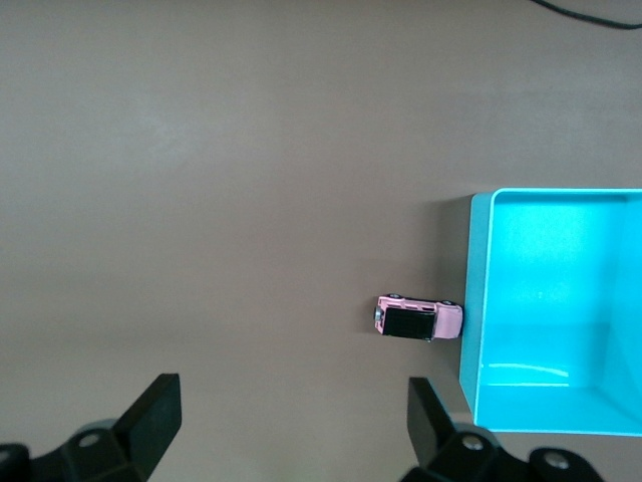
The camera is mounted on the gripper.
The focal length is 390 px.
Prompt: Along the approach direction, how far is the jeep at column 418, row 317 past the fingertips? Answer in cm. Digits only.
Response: 36.9

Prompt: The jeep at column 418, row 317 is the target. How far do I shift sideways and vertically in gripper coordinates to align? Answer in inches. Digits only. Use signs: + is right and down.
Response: 5.8, 3.5

